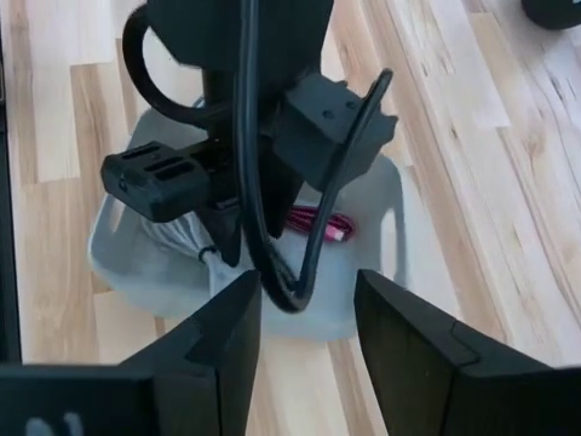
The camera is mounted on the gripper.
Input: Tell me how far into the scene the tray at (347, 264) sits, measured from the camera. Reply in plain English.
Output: Roughly 34.4 cm from the viewpoint.
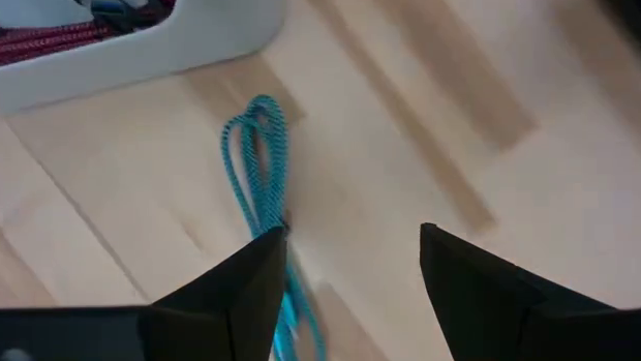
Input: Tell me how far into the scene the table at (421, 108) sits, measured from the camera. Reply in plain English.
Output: Roughly 15.5 cm from the viewpoint.
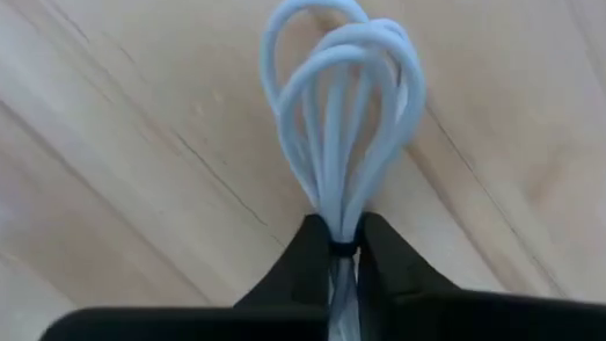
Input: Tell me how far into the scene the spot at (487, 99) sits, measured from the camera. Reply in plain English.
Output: Roughly 9.3 cm from the viewpoint.
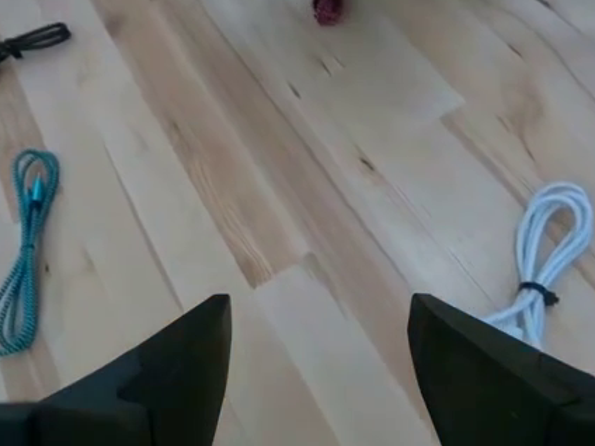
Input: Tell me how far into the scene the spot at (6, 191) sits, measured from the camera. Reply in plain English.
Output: Roughly 35.2 cm from the viewpoint.
